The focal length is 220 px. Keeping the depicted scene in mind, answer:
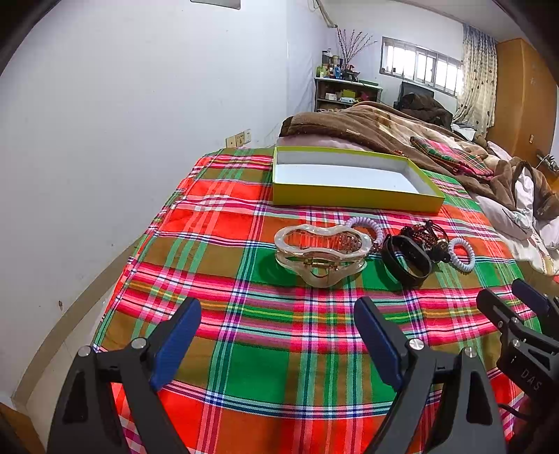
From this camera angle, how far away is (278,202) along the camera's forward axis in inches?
11.27

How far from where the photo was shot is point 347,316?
17.2cm

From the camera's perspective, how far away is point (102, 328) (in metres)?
0.146

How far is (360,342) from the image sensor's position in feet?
0.492

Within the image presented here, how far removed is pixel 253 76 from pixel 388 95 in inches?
71.93

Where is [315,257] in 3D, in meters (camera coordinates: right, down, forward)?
(0.033, 0.015, 0.180)

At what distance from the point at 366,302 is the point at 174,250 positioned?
20.6cm

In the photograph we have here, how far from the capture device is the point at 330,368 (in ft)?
0.447

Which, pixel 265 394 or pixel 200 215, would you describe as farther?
pixel 200 215

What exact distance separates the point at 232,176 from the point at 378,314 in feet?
1.052

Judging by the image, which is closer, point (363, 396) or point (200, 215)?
point (363, 396)

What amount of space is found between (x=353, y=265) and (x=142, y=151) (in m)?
0.920

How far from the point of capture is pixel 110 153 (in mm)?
587

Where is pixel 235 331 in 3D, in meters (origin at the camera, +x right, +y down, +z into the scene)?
(-0.033, 0.073, 0.159)

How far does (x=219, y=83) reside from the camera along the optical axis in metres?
0.916

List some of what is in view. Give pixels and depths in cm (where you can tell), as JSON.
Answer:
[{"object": "lilac coil hair tie", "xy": [364, 223]}, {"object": "plaid red-and-green bedspread", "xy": [280, 367], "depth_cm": 13.8}, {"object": "pale blue coil hair tie", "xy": [463, 253]}]

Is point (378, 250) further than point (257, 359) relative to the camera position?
Yes

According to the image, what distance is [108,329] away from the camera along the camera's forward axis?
0.481 feet
